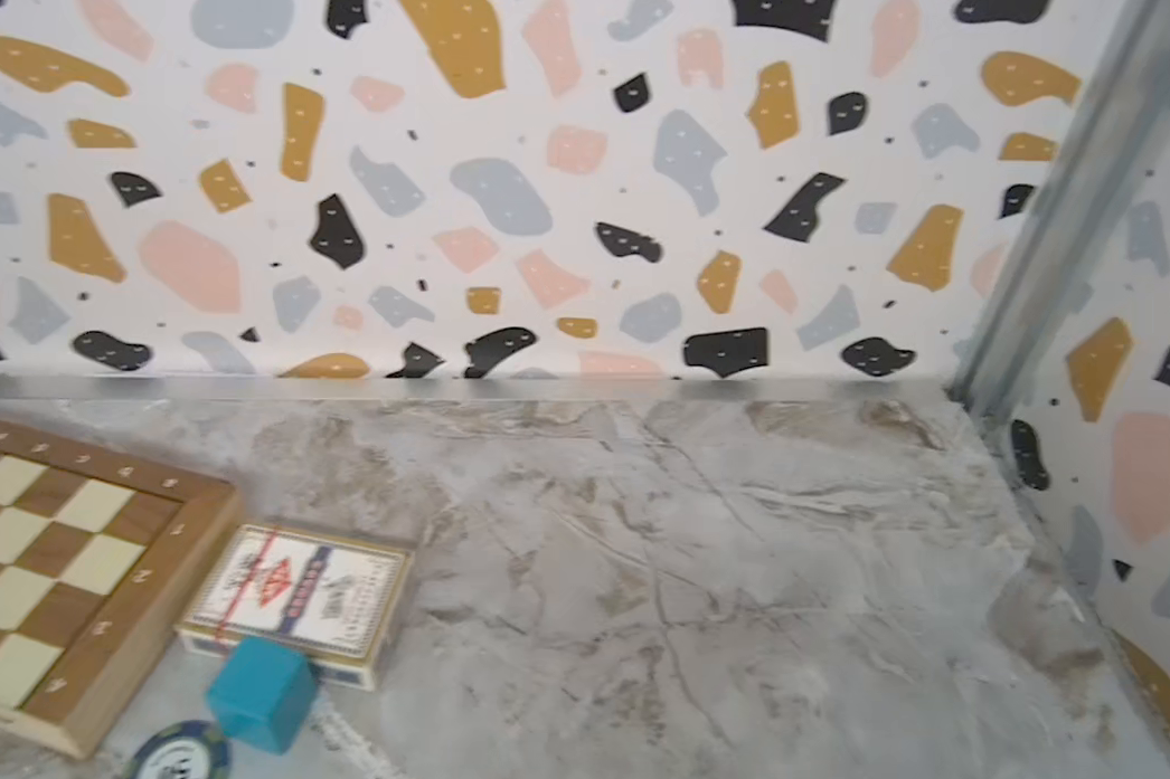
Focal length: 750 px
<question>What width must the gripper clear to close on the teal cube?</question>
<answer>3.8 cm wide.</answer>
<question>Tell me how far it is between the poker chip at pixel (175, 776) and the teal cube at pixel (264, 682).</question>
<answer>About 5.1 cm, straight-line.</answer>
